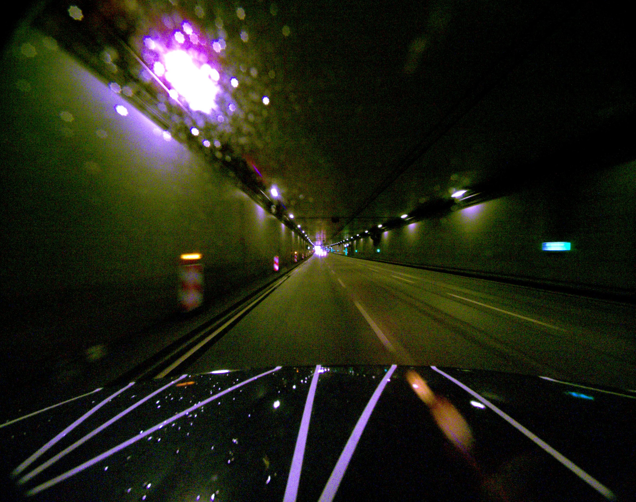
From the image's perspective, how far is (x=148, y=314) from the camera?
14.3 ft

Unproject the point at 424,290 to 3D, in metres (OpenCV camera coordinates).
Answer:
(4.38, 1.55, 9.26)

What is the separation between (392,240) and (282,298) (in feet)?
73.1

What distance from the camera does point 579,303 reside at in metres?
6.67

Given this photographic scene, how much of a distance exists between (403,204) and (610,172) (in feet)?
31.5

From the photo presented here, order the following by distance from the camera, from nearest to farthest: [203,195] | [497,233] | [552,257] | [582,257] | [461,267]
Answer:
1. [203,195]
2. [582,257]
3. [552,257]
4. [497,233]
5. [461,267]

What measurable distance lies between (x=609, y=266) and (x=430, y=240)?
11.4m

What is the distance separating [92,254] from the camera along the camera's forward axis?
332 cm

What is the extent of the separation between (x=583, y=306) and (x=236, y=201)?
1189 cm

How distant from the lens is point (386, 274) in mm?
15520

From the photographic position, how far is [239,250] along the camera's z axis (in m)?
9.43

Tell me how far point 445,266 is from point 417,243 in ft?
16.5

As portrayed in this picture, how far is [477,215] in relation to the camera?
12885 millimetres

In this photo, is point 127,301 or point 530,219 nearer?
point 127,301

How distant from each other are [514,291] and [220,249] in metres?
11.2

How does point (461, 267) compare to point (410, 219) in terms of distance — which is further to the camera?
point (410, 219)

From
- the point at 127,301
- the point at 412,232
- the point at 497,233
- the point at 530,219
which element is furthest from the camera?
the point at 412,232

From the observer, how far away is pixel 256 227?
12003mm

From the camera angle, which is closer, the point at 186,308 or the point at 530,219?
the point at 186,308

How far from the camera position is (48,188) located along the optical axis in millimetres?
2806

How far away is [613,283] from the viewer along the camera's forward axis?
6.91 meters

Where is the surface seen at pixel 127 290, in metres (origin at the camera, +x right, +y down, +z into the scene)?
(-3.37, 0.64, 3.92)

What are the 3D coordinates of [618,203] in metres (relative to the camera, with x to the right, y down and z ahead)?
(9.13, -1.53, 6.82)
